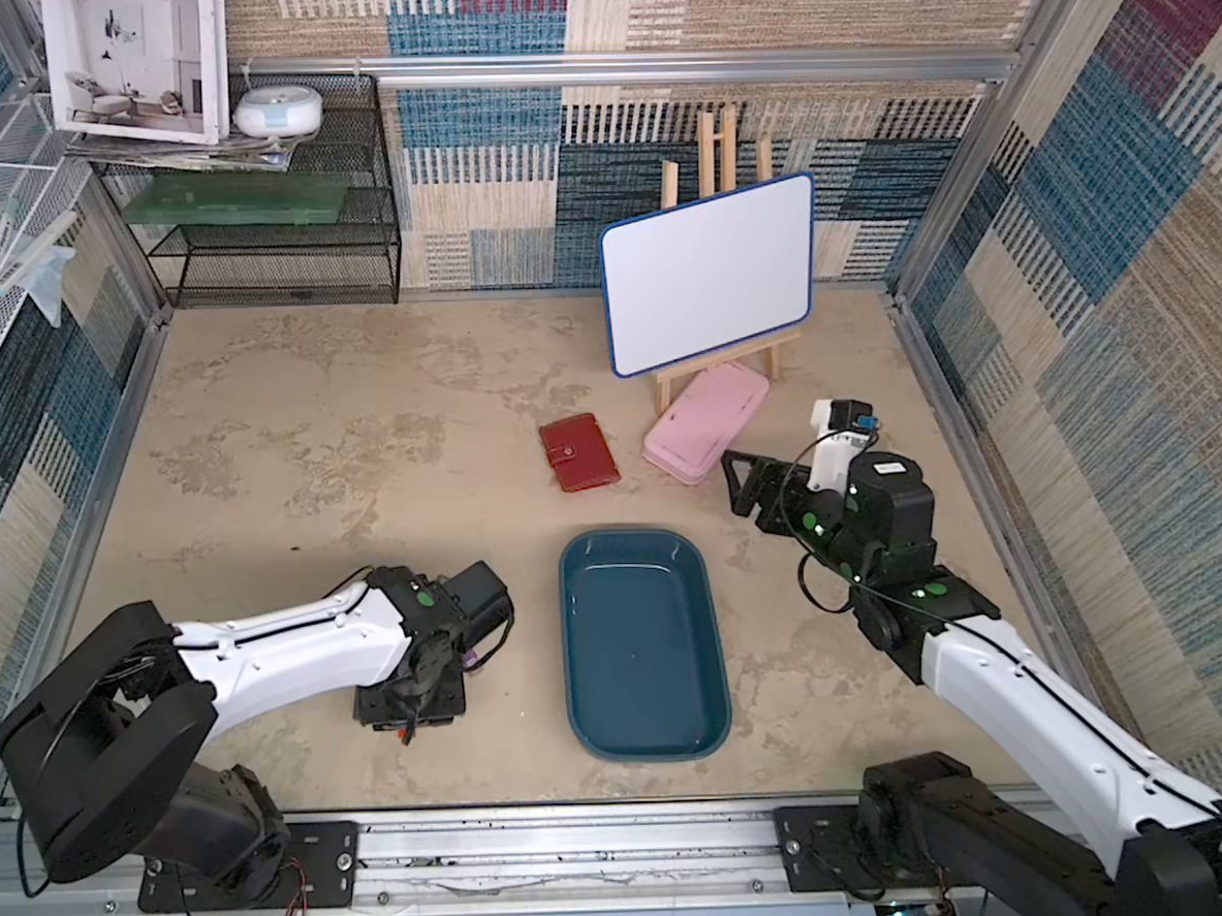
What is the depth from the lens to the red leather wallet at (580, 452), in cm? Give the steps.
Edge pixels: (565, 418), (595, 487)
Actual size ~ 10.4 cm
Apparent size = sqrt((595 - 565)**2 + (487 - 418)**2) = 75 px
Focal length ~ 780 px
Depth = focal length * actual size / apparent size = 780 * 10.4 / 75 = 108.2 cm
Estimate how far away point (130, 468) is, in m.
1.05
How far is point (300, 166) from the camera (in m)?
0.87
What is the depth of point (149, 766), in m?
0.42
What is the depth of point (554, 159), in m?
1.09
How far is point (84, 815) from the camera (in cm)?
42.1
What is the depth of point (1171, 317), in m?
0.77
